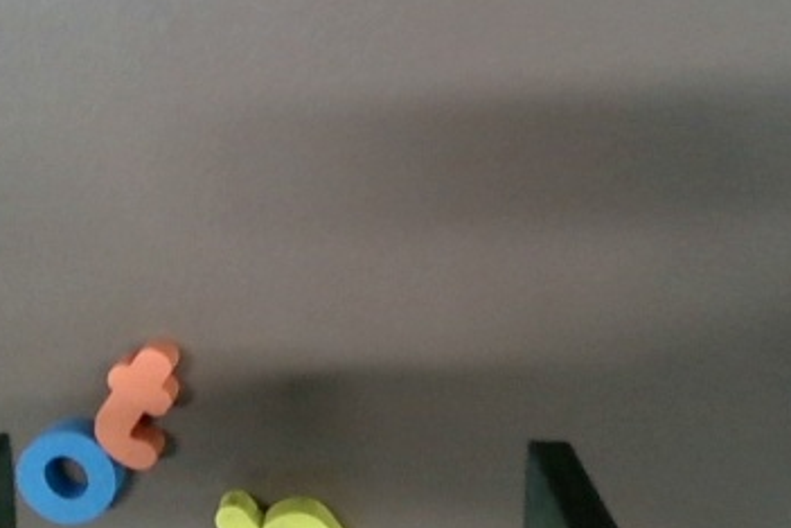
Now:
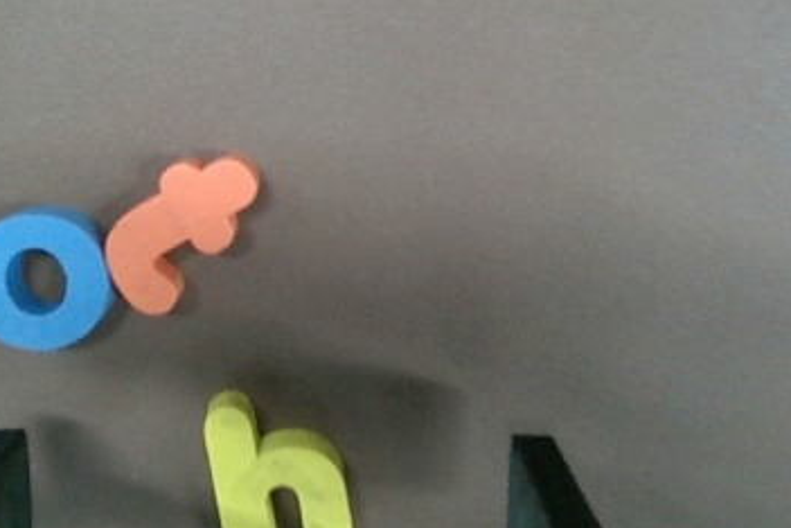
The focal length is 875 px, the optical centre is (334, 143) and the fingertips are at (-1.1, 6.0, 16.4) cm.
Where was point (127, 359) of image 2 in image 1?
[151, 499]
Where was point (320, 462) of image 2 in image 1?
[305, 518]
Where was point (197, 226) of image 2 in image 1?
[145, 402]
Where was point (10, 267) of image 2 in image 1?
[47, 475]
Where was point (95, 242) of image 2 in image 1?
[90, 438]
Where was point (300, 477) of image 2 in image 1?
out of view
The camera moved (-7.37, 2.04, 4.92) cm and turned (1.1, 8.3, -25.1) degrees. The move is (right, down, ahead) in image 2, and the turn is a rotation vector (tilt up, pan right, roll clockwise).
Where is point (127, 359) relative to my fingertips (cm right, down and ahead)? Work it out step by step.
Match in image 1: (151, 499)
Lens distortion: small
Corrected for the turn = (151, 499) rotated by (-1.1, -8.3, 25.1) degrees = (-133, 391)
Parallax in x = -133 − 127 = -260 px
Pixels from centre = -133 − 334 = -467 px
Depth = (focal length × move right − pixels from centre × move ahead) ÷ parallax = (875 × (-7.37) − (-467) × 4.92) ÷ (-260) = (-6448.75 − (-2297.64)) ÷ (-260) = -4151.11 ÷ (-260) = 16.0 cm
Right of the camera = (x − centre x) × depth ÷ focal length = (127 − 334) × 16.0 ÷ 875 = -3.8 cm
Down from the camera = (y − centre y) × depth ÷ focal length = (359 − 143) × 16.0 ÷ 875 = 3.9 cm
Offset = (right, down, depth) − fingertips = (-3.8, 3.9, 16.0) − (-1.1, 6.0, 16.4) = (-2.7, -2.1, -0.4) cm
Between the fingers? no
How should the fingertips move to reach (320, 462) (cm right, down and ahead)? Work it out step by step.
Match in image 1: (305, 518)
Lens distortion: small
Corrected for the turn = (305, 518) rotated by (-1.1, -8.3, 25.1) degrees = (12, 471)
Parallax in x = 12 − 320 = -308 px
Pixels from centre = 12 − 334 = -322 px
Depth = (focal length × move right − pixels from centre × move ahead) ÷ parallax = (875 × (-7.37) − (-322) × 4.92) ÷ (-308) = (-6448.75 − (-1584.24)) ÷ (-308) = -4864.51 ÷ (-308) = 15.8 cm
Right of the camera = (x − centre x) × depth ÷ focal length = (320 − 334) × 15.8 ÷ 875 = -0.3 cm
Down from the camera = (y − centre y) × depth ÷ focal length = (462 − 143) × 15.8 ÷ 875 = 5.8 cm
Offset = (right, down, depth) − fingertips = (-0.3, 5.8, 15.8) − (-1.1, 6.0, 16.4) = (0.8, -0.2, -0.6) cm
Between the fingers? yes
